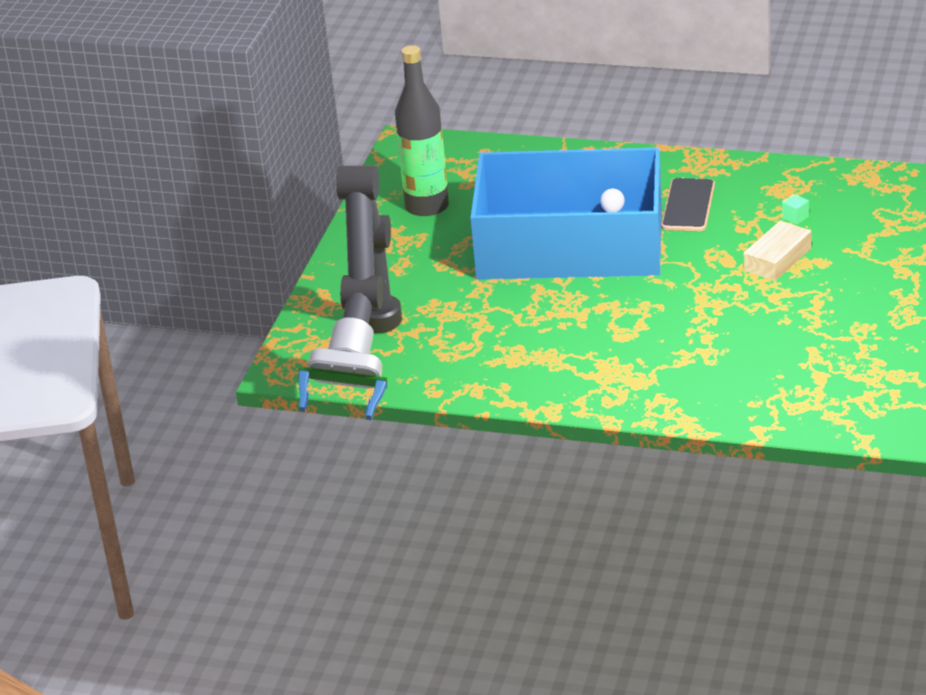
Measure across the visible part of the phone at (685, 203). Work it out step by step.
True size ≈ 7.5 cm
Opposite edges: (667, 200), (709, 208)
Size in pixels = sqrt((709 - 667)^2 + (208 - 200)^2) = 43 px
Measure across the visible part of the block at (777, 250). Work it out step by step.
True size ≈ 6.8 cm
Opposite edges: (764, 235), (791, 266)
Size in pixels = sqrt((791 - 764)^2 + (266 - 235)^2) = 41 px
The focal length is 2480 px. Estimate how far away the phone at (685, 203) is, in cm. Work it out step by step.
Depth = focal length * true size / size in pixels = 2480 * 7.5 / 43 = 432.6 cm
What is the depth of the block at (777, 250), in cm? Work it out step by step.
Depth = focal length * true size / size in pixels = 2480 * 6.8 / 41 = 411.3 cm
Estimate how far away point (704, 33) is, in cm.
573.7
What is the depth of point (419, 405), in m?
3.80
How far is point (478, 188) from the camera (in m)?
4.07
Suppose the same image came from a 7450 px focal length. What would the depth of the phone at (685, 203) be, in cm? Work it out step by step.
Depth = focal length * true size / size in pixels = 7450 * 7.5 / 43 = 1299.4 cm
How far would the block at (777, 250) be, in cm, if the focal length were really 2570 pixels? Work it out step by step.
Depth = focal length * true size / size in pixels = 2570 * 6.8 / 41 = 426.2 cm
